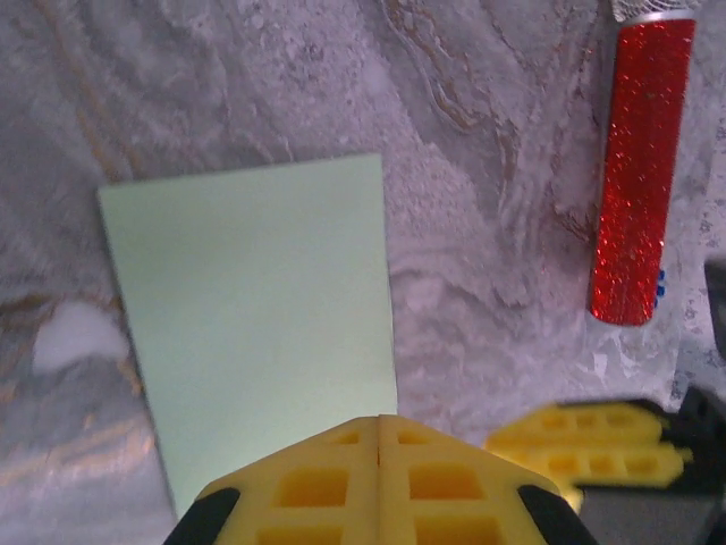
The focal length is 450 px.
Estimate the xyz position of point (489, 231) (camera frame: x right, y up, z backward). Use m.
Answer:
(0.061, 0.021, -0.227)

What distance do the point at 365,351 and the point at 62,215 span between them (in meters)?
0.115

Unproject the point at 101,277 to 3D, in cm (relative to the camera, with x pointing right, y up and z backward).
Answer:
(-7.0, -0.1, -11.6)

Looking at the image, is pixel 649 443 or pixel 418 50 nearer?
pixel 649 443

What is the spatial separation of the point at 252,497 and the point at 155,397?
0.275ft

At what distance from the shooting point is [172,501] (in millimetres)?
139

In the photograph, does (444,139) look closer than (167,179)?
No

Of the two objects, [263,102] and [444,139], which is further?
[444,139]

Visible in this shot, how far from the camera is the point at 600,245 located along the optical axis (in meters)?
0.298

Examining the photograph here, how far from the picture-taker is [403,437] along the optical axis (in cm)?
8.0

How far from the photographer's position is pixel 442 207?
0.200 metres

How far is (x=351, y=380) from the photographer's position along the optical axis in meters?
0.181

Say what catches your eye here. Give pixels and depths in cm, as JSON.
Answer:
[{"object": "red glittery tube", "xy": [639, 169], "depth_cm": 26.7}]

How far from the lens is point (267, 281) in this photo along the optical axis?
14.8 cm

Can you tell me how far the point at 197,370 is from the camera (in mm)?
138

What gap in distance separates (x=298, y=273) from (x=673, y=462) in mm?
136

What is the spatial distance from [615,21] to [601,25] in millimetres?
18

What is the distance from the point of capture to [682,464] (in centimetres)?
13.8
